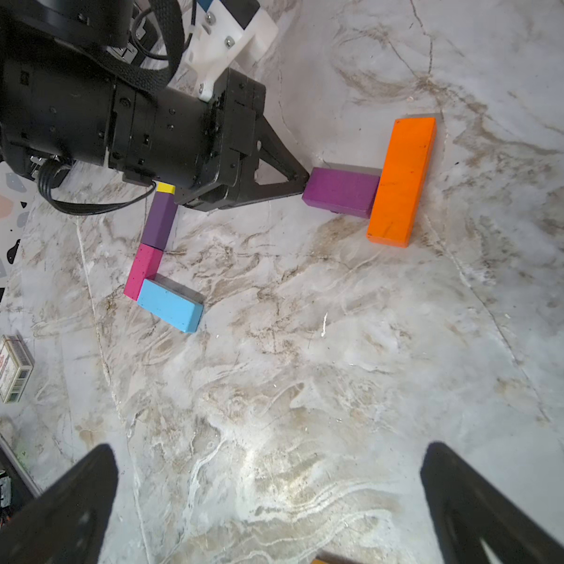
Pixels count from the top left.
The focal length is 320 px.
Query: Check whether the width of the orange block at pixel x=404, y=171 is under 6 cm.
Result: Yes.
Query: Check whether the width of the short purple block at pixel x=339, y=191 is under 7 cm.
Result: Yes.
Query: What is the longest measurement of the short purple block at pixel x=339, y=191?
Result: Approximately 5.7 cm.
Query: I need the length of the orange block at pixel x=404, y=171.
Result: Approximately 9.0 cm.
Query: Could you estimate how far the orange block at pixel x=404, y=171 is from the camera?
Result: Approximately 23.0 cm.
